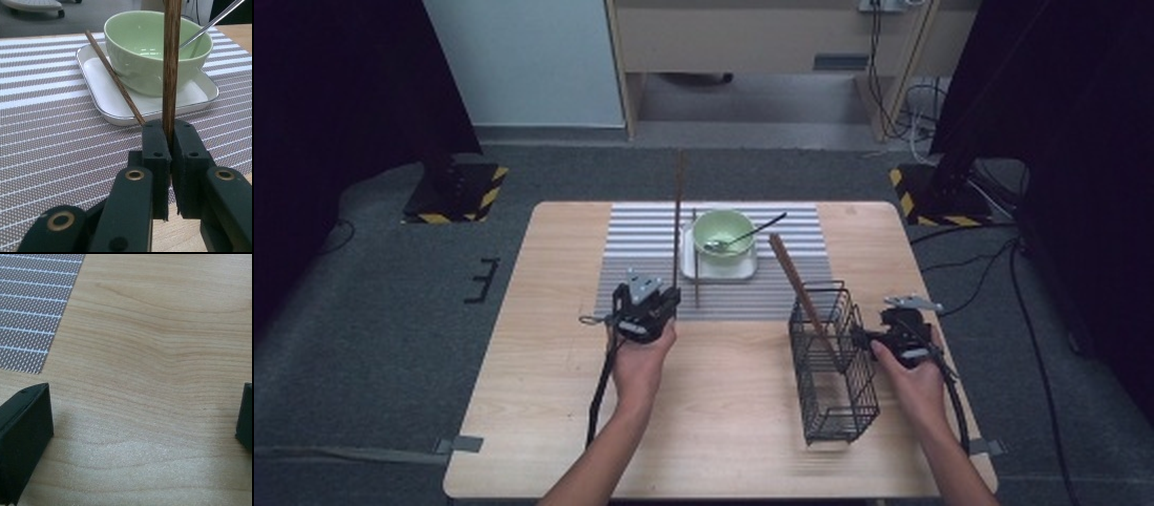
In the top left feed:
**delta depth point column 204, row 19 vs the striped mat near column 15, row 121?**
54.2 inches

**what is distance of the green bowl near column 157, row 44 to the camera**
11.9 inches

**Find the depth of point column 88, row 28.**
67.1 inches

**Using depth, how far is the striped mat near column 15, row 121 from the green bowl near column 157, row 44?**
7.7 inches

